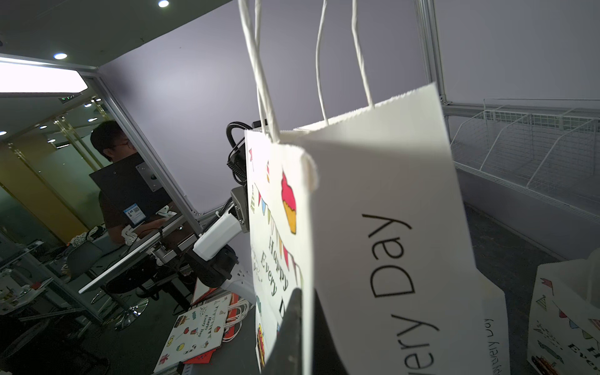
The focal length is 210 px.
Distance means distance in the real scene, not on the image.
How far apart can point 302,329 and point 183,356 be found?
3.280 ft

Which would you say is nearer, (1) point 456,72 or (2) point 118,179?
(1) point 456,72

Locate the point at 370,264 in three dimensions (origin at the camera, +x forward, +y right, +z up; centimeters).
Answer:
(9.5, 3.1, -3.5)

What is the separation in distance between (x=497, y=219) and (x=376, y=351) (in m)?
0.916

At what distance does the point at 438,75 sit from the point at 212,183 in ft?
2.913

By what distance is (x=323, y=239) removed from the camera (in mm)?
91

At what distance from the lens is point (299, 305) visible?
80 millimetres

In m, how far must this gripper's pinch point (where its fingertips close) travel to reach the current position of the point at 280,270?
0.040

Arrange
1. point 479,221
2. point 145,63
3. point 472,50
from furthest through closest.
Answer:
point 479,221 → point 145,63 → point 472,50

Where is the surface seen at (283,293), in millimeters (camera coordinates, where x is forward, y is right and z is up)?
(127, -11, -63)

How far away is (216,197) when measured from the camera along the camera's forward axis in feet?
2.677

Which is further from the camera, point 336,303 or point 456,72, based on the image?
point 456,72

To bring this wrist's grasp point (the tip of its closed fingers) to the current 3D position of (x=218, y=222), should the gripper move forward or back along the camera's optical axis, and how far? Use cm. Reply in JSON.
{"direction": "forward", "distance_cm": 37.0}

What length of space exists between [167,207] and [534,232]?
129.8cm

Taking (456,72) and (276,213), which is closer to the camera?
(276,213)

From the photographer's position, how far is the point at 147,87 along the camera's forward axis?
0.662 meters

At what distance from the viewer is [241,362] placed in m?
0.695

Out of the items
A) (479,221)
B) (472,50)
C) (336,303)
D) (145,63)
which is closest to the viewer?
(336,303)

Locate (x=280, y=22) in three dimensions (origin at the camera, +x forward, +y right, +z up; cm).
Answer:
(64.6, -6.5, 45.9)

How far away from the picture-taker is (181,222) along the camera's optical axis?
87.7 centimetres

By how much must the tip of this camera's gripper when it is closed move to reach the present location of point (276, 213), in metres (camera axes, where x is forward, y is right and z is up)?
(0.040, -0.017, 0.032)

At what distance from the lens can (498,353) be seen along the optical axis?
37.6 centimetres

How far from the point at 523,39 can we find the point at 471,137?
28.8cm

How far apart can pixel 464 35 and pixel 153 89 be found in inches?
37.20

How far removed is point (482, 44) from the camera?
1.834ft

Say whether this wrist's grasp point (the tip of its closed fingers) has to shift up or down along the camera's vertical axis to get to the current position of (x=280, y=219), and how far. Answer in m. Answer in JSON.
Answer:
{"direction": "up", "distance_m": 0.030}

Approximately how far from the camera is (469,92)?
65.5 centimetres
